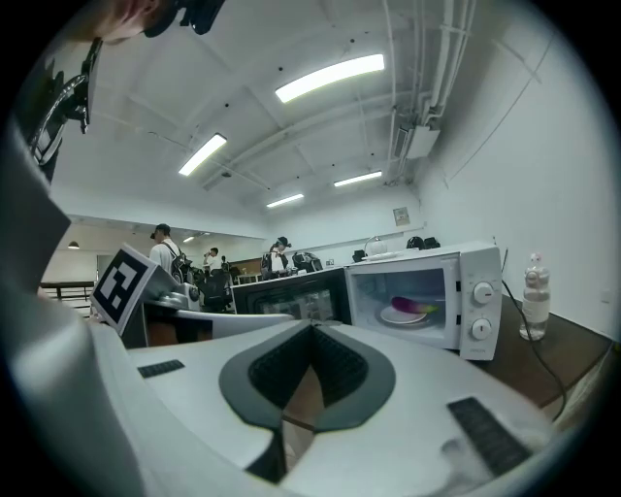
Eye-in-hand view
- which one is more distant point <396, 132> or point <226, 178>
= point <226, 178>
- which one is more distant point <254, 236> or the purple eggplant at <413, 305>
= point <254, 236>
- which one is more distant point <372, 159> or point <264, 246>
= point <264, 246>
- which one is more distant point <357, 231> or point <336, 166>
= point <357, 231>
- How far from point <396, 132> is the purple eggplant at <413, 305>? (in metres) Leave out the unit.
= 3.19
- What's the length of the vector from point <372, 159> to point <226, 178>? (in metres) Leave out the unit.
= 3.83
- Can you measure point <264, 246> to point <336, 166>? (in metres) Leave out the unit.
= 3.61
